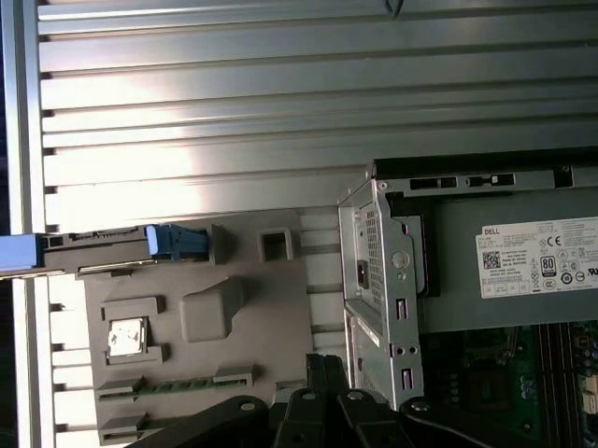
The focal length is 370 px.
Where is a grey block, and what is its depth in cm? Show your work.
Pixel: (208, 310)
Endpoints: (209, 287), (215, 339)
Size in pixels = √((215 - 209)² + (339 - 287)²) = 52 px
Physical size ≈ 3.3 cm
Distance from the camera = focal length · physical size / size in pixels = 370 · 3.3 / 52 = 23.5 cm
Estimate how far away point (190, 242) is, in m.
0.279
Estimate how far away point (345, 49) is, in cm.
38.5
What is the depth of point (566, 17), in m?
0.391
